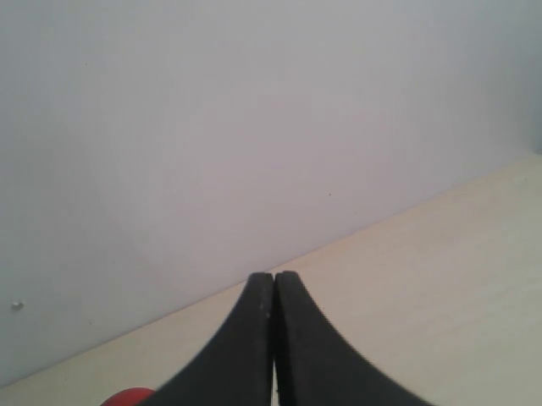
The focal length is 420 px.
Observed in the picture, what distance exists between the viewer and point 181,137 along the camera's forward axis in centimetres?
58.8

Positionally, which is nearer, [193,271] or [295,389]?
[295,389]

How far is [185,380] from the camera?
0.223 feet

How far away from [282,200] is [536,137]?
0.41m

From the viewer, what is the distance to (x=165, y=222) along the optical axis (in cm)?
63.7

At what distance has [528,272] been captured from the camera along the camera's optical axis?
0.44 meters

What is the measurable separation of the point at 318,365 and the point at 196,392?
2.1 centimetres

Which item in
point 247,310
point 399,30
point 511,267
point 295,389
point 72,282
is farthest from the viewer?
point 72,282

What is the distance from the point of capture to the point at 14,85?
20.89 inches

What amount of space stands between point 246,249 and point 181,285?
0.406ft

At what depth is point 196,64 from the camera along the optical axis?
1.806 feet

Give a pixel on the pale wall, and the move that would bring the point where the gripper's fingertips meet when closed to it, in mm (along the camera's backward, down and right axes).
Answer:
(255, 127), offset (-476, -120, -22)

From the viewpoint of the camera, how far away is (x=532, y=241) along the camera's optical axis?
488 millimetres

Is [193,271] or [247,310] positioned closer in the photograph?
[247,310]

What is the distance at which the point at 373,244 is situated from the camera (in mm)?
634

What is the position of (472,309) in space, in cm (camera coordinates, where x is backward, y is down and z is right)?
(-43.0, 12.4, 20.7)

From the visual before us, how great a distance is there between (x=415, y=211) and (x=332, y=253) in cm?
15.0

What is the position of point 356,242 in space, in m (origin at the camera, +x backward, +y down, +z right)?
(-0.661, 0.087, 0.137)
